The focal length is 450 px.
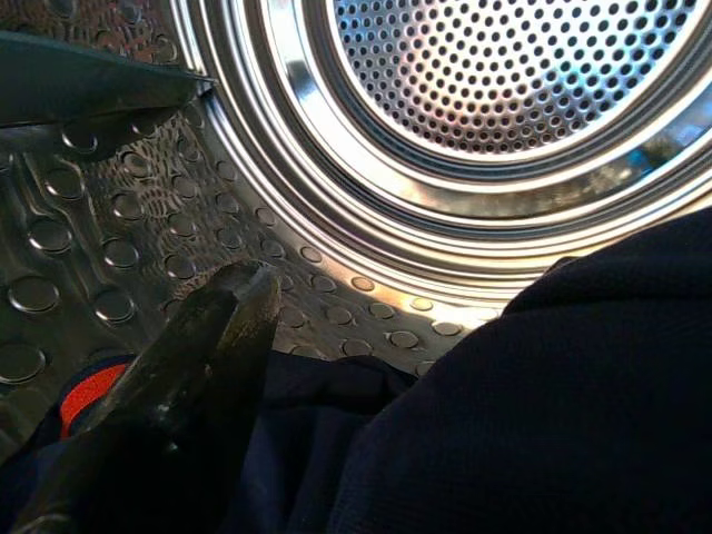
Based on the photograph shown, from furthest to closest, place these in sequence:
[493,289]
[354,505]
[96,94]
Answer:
[493,289], [96,94], [354,505]

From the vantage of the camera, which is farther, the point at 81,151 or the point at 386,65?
the point at 386,65

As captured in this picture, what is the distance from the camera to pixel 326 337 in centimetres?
36.6

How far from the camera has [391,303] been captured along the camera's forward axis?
429mm

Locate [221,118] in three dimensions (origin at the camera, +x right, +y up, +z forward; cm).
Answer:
(-13.5, 14.5, 45.0)

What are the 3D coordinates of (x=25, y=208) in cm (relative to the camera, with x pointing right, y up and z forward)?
(-19.5, 3.2, 26.3)

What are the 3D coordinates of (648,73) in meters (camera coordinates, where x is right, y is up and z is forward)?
(0.259, 0.167, 0.396)

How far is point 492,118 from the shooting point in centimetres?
45.8

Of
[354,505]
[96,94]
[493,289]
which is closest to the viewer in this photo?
[354,505]

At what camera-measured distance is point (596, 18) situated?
0.399m

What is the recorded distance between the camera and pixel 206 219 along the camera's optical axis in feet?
1.294

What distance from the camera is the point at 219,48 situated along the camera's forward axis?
17.63 inches

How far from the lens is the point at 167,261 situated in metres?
0.326

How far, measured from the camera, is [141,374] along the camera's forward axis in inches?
2.42

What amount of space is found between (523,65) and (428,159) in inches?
4.89

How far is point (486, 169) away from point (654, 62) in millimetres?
165

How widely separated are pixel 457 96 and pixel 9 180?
0.383 meters

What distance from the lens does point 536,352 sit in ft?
0.245

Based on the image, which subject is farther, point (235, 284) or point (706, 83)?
point (706, 83)

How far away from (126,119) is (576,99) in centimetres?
40.2

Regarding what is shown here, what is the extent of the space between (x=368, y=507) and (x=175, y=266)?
0.977 feet

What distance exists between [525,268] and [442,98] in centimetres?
19.4

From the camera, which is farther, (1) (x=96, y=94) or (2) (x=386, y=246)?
(2) (x=386, y=246)
